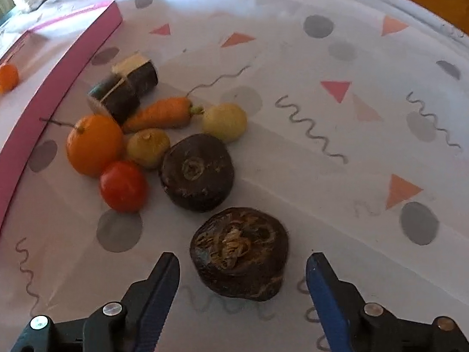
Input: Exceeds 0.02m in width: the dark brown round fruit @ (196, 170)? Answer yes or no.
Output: yes
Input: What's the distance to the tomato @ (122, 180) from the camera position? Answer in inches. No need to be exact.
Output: It's roughly 5in from the lens.
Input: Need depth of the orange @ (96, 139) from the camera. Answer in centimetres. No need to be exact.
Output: Around 14cm.
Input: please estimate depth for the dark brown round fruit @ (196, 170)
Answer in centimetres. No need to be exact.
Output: About 14cm.
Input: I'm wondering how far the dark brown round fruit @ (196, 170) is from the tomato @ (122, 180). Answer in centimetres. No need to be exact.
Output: 4cm or so.
